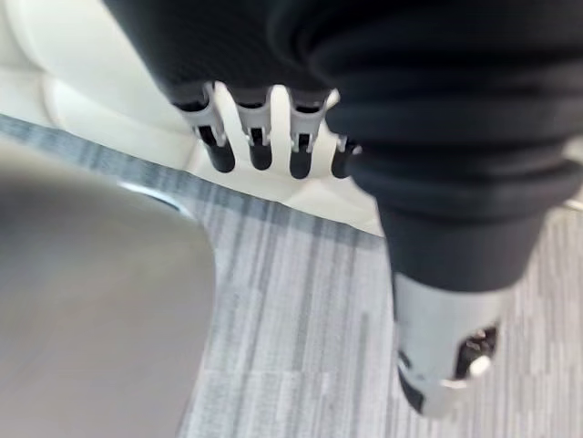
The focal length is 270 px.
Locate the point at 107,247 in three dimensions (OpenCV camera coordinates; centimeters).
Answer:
(-5.7, 0.6, 8.3)

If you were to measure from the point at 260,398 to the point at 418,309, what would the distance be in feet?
2.161

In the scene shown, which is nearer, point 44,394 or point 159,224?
point 44,394

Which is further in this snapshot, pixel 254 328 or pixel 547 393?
pixel 547 393

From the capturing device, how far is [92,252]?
79mm

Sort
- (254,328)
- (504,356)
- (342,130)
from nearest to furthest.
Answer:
(342,130) → (254,328) → (504,356)

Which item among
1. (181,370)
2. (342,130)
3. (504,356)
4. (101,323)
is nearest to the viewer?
(342,130)

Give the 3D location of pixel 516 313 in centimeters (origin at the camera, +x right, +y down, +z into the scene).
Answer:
(83.0, 33.0, 104.9)

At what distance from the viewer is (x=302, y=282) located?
70.0 cm

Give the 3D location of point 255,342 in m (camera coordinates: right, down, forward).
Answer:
(-0.098, 0.261, 0.622)

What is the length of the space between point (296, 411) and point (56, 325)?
704 mm

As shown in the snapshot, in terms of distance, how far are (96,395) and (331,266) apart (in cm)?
68.4

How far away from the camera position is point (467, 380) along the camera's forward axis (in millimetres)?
75

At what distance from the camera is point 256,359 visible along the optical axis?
617 mm

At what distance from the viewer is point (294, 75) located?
6.5 cm

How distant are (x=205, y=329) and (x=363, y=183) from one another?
9.6 cm

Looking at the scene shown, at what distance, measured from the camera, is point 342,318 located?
0.740 meters

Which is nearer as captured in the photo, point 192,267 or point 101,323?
point 101,323

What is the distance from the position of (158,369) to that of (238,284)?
0.541m

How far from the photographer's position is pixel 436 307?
0.215ft

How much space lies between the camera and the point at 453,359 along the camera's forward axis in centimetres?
7.2

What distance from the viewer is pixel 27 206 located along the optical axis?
0.226 ft

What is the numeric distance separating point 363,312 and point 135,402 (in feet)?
2.435
